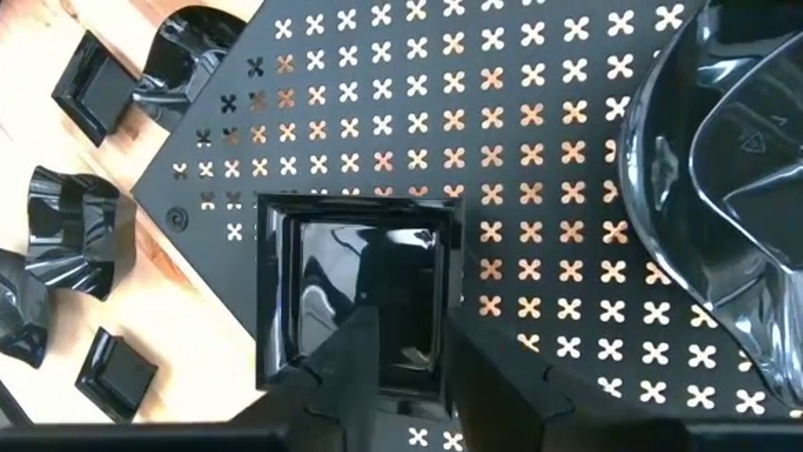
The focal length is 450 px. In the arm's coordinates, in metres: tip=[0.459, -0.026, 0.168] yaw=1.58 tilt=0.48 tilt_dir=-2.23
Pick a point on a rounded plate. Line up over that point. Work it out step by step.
Rounded plate: pixel (733, 192)
Spot straight below the gripper: (444, 303)
Gap right in the picture ≈ 0.071 m
Gap up in the picture ≈ 0.032 m
Picture right, in the arm's axes = (cos(yaw), sin(yaw)) = (cos(1.58), sin(1.58)) = (-0.009, 1.000)
Picture up, in the arm's axes = (-sin(yaw), cos(yaw)) = (-1.000, -0.009)
Move = gap right * picture right + gap up * picture up = 0.071 * (-0.009, 1.000) + 0.032 * (-1.000, -0.009) = (-0.033, 0.071) m
Goal = tip + move = (0.459, -0.026) + (-0.033, 0.071) = (0.426, 0.045) m
Length of the move = sqrt((-0.033)^2 + 0.071^2) = 0.078 m
Already lined up (within 0.02 m)? 0.078 >= 0.02, so no
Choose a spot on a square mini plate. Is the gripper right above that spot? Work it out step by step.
Square mini plate: pixel (356, 296)
Spot straight below the gripper: (444, 303)
Gap right in the picture ≈ -0.029 m
Gap up in the picture ≈ -0.001 m
Picture right, in the arm's axes = (cos(yaw), sin(yaw)) = (cos(1.58), sin(1.58)) = (-0.009, 1.000)
Picture up, in the arm's axes = (-sin(yaw), cos(yaw)) = (-1.000, -0.009)
Move = gap right * picture right + gap up * picture up = -0.029 * (-0.009, 1.000) + (-0.001) * (-1.000, -0.009) = (0.001, -0.029) m
Goal = tip + move = (0.459, -0.026) + (0.001, -0.029) = (0.460, -0.055) m
Length of the move = sqrt(0.001^2 + (-0.029)^2) = 0.029 m
Lined up (within 0.02 m)? 0.029 >= 0.02, so no
